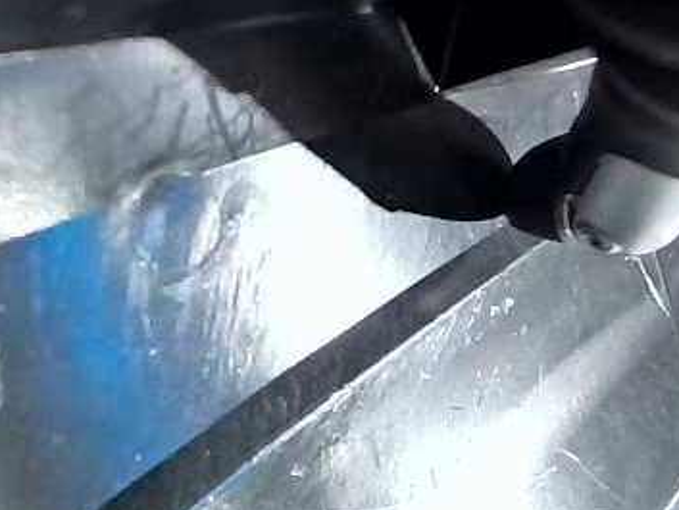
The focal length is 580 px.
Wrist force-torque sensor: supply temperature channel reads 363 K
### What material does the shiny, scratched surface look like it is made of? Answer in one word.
Metal

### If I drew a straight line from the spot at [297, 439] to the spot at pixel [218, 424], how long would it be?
roughly 14 mm

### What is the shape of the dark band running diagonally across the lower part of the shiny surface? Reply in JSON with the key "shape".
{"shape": "long straight strip"}

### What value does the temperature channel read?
363 K

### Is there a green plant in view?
No, there isn't.

